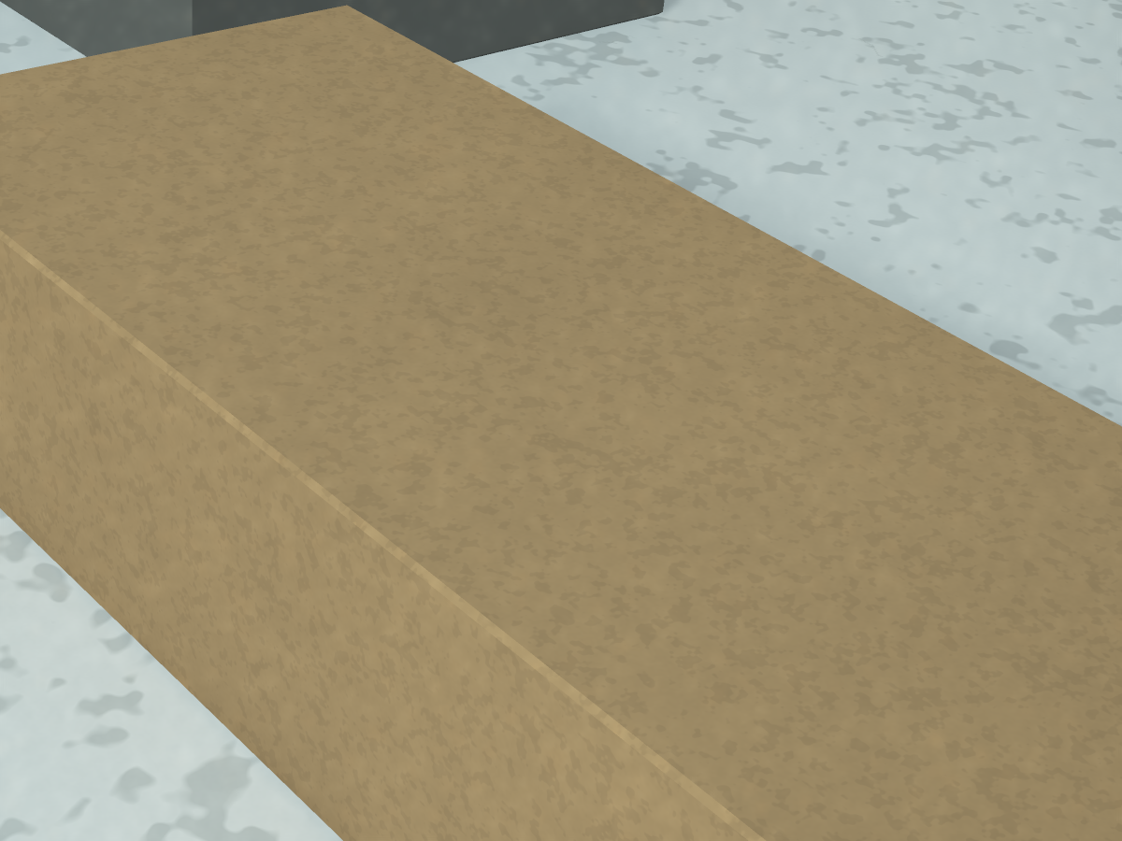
Query: What is the distance between the camera and pixel <563, 272>? I need it in inches. Roughly is fine. Answer in a sentence.
Result: Pixel <563, 272> sits about 12 inches away.
Query: For this image, determine the depth of pixel <1002, 554>. I need it in inches. Roughly is fine. Tell me briefly.
Result: About 10 inches from the camera.
Query: Is distance camera to pixel <894, 180> smaller than 40 inches?
Result: Yes.
Query: Pixel <28, 16> to pixel <1002, 554>, how far? I need it in inches. Roughly is fine. Tell me briefly.
Result: About 13 inches, straight-line.
Query: What's the distance to pixel <762, 369> from the camera position? I need it in inches. Roughly is fine. Answer in a sentence.
Result: I'd say 11 inches.
Query: Where along the depth axis is pixel <1057, 683>, counting from the camera? I need it in inches. Roughly is fine. Tell me briefly.
Result: About 9 inches from the camera.
